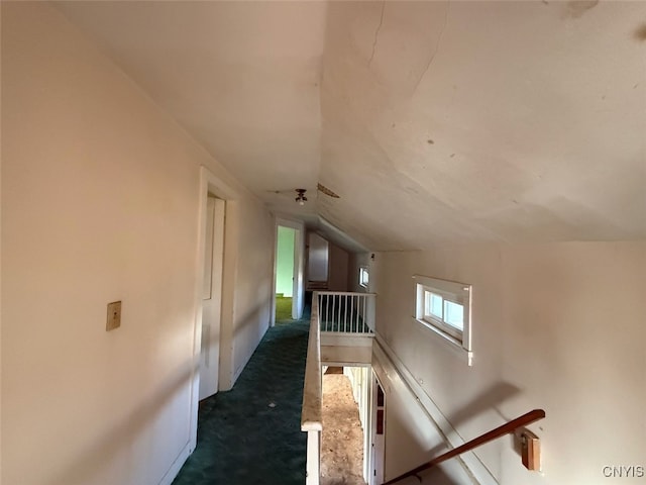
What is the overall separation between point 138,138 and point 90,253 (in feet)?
1.99

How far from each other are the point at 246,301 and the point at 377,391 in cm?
301

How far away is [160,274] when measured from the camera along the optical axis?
69.9 inches

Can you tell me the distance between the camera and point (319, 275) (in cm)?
1081

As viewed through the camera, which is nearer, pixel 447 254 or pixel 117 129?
pixel 117 129

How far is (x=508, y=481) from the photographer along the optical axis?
1.83 meters

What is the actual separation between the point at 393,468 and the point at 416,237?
11.0ft

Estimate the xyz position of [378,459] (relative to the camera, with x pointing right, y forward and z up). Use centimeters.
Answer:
(87, 518, -343)

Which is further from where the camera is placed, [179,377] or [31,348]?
[179,377]

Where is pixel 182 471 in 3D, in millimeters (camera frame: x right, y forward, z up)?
(-909, 2109, -1475)

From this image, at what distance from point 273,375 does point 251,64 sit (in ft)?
10.7

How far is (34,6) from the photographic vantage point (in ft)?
3.06

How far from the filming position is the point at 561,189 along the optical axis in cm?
109

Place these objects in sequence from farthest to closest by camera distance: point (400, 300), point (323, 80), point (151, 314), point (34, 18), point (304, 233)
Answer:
point (304, 233), point (400, 300), point (151, 314), point (323, 80), point (34, 18)

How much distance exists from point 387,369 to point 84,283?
4173 millimetres

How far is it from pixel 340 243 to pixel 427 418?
567cm

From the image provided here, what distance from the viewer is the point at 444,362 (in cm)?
273

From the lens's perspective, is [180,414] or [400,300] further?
[400,300]

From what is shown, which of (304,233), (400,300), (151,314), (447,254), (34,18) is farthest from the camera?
(304,233)

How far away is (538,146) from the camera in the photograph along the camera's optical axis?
0.96 meters

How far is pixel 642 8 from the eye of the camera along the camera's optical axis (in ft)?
1.80

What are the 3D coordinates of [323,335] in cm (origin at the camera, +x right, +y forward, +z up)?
(1, 559, -160)

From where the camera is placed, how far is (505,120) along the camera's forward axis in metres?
0.94
